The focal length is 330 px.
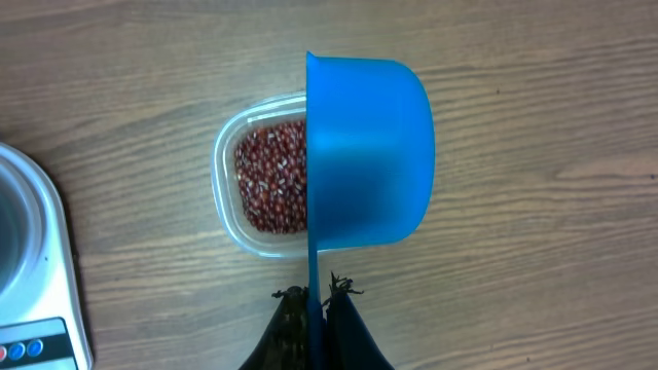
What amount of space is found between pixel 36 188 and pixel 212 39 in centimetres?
19.5

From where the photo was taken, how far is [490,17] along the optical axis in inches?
13.14

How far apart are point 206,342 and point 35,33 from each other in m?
0.318

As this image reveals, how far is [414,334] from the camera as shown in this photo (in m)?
0.333

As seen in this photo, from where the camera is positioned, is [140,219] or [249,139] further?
[140,219]

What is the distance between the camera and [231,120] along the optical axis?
23.9cm

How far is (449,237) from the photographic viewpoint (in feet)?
1.097

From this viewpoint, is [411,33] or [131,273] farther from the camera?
[411,33]

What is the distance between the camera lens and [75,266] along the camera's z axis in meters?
0.299

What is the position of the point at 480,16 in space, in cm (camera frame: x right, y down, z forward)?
(15.5, -16.8, 33.3)

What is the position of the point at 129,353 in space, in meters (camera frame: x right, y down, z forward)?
(-0.183, 0.157, 0.306)

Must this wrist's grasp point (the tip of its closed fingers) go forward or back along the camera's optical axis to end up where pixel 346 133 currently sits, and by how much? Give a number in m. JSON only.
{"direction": "forward", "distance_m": 0.018}

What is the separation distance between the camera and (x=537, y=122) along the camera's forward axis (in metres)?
0.341

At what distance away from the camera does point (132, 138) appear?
0.991 ft

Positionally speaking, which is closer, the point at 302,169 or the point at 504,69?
the point at 302,169

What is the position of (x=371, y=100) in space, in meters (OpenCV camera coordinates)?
(0.016, -0.029, 0.116)

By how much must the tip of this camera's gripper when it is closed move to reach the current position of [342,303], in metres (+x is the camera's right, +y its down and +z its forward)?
(0.004, -0.006, -0.015)

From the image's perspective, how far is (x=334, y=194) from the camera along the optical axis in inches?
4.49

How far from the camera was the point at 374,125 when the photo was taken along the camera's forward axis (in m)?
0.115

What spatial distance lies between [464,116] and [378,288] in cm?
19.1

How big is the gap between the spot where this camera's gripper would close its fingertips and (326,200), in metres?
0.035

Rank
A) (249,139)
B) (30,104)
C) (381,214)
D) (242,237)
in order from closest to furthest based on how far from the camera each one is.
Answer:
(381,214) < (242,237) < (249,139) < (30,104)

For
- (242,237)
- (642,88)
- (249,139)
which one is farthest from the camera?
(642,88)

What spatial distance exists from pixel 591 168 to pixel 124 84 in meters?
0.471

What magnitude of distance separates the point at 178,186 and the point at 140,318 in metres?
0.127

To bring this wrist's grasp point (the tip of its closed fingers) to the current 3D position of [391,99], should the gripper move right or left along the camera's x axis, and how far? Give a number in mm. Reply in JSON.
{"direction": "right", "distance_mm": 23}

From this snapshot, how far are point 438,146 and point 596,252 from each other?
8.22 inches
